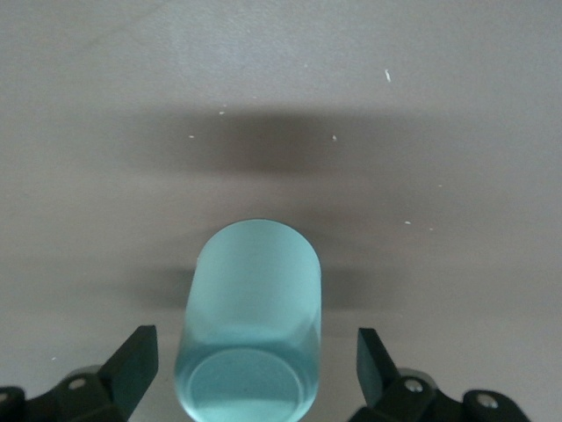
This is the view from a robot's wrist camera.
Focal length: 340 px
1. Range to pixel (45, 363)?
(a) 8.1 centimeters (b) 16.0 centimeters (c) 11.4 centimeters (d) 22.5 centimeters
d
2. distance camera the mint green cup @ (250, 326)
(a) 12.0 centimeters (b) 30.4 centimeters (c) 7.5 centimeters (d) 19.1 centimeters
a
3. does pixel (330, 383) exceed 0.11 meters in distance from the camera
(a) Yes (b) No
a
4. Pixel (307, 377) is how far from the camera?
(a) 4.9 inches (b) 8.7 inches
a
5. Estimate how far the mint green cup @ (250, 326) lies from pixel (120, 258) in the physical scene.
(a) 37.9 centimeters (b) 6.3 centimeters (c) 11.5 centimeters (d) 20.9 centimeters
c
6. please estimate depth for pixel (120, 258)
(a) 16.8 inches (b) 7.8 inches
b
